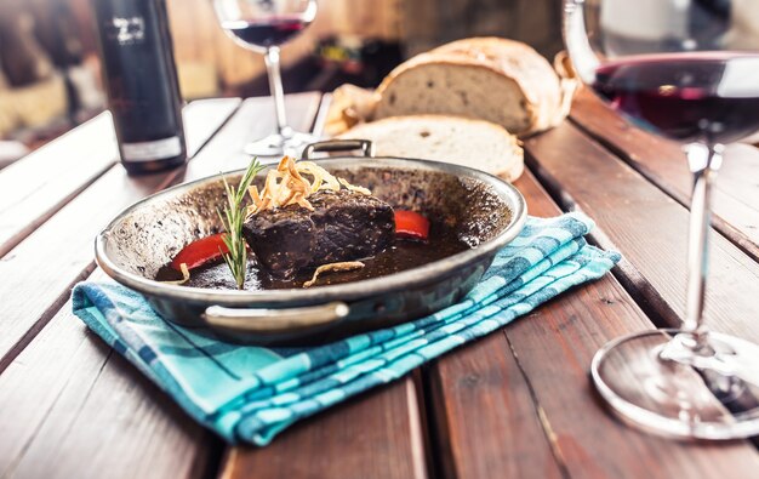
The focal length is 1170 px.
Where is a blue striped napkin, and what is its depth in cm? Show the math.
Pixel: (344, 364)
Edge pixels: (150, 378), (616, 257)
Apparent size = √((616 - 150)² + (378 - 257)²) = 481 px
Actual size ≈ 23.6 cm
Depth = focal length × actual size / apparent size = 1170 × 23.6 / 481 = 57.4 cm
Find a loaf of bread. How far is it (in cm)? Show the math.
Pixel: (478, 86)
Edge pixels: (381, 84), (570, 93)
Apparent size = √((570 - 381)² + (93 - 84)²) = 189 px
Actual size ≈ 18.3 cm
Depth = focal length × actual size / apparent size = 1170 × 18.3 / 189 = 113.3 cm
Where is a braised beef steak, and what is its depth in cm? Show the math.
Pixel: (320, 232)
Edge pixels: (249, 244), (393, 218)
Apparent size = √((393 - 249)² + (244 - 218)²) = 146 px
Actual size ≈ 8.1 cm
Depth = focal length × actual size / apparent size = 1170 × 8.1 / 146 = 64.9 cm
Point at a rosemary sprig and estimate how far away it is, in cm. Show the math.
Pixel: (237, 222)
Edge pixels: (238, 288), (254, 158)
Apparent size = √((254 - 238)² + (288 - 158)²) = 131 px
Actual size ≈ 7.1 cm
Depth = focal length × actual size / apparent size = 1170 × 7.1 / 131 = 63.4 cm
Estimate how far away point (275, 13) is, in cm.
107.2
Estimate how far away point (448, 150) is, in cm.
93.1
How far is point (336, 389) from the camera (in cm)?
54.5
